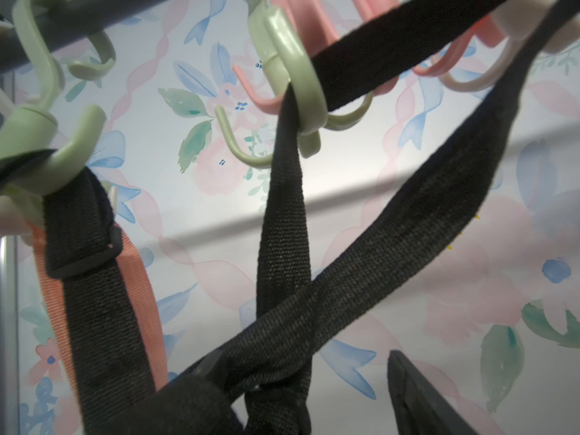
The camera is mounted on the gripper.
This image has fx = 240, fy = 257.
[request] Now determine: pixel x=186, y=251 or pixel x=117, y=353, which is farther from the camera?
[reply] Pixel x=186, y=251
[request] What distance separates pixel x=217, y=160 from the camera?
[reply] About 37.4cm
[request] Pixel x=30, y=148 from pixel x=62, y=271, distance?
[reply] About 5.4cm
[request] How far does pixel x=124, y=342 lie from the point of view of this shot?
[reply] About 10.6cm
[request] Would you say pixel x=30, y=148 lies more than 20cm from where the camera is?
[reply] No
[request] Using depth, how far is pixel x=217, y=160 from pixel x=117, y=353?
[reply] About 30.3cm
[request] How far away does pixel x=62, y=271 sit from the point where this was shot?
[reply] About 10.4cm
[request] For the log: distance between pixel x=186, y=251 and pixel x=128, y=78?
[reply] About 29.6cm
